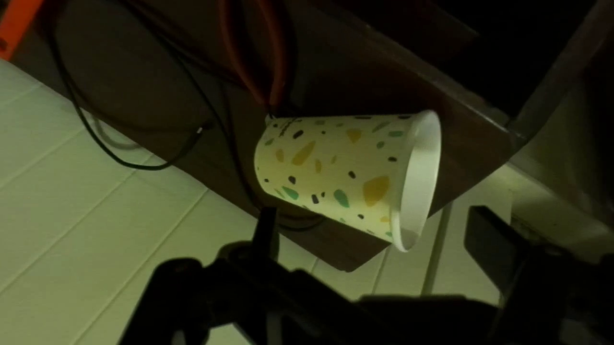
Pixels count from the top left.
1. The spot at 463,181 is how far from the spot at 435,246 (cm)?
30.2
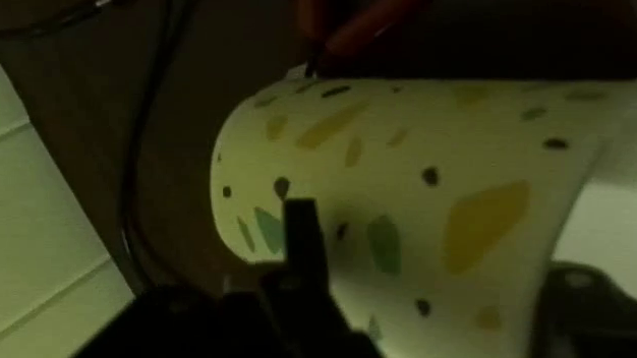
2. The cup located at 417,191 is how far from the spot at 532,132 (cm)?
2.4
